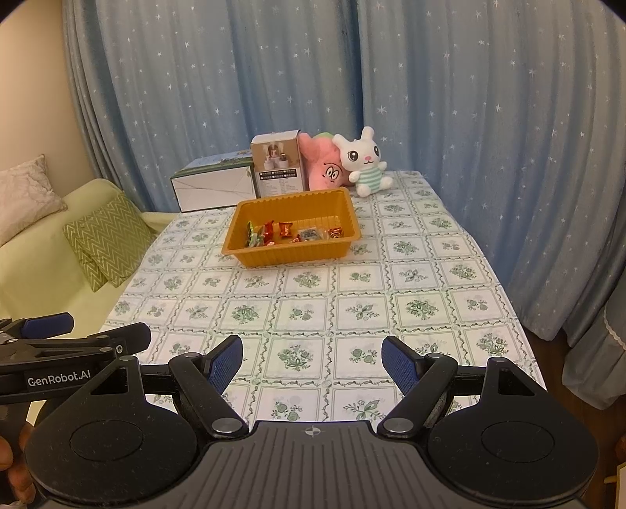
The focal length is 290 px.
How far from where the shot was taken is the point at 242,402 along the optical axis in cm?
37.0

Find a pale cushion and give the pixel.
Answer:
(27, 194)

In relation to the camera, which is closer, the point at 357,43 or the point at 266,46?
the point at 357,43

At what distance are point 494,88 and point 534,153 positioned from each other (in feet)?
0.909

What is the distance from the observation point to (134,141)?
4.030ft

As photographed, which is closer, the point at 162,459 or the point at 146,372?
the point at 162,459

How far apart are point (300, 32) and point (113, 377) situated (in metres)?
1.080

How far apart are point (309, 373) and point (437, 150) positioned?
0.892 m

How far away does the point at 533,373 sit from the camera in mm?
319

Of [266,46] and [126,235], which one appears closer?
[266,46]

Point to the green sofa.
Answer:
(47, 255)

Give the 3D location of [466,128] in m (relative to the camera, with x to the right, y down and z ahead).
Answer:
(0.525, -0.487, 0.812)

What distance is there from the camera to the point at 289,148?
2.499 feet

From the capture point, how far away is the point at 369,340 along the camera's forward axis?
0.428 meters

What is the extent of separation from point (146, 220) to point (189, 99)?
2.267 feet

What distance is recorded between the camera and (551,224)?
0.896m

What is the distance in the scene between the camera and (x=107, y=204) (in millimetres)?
1225

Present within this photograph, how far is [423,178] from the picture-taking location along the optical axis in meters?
0.885

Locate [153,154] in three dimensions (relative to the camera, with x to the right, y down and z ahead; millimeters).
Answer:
(-830, -610, 1281)
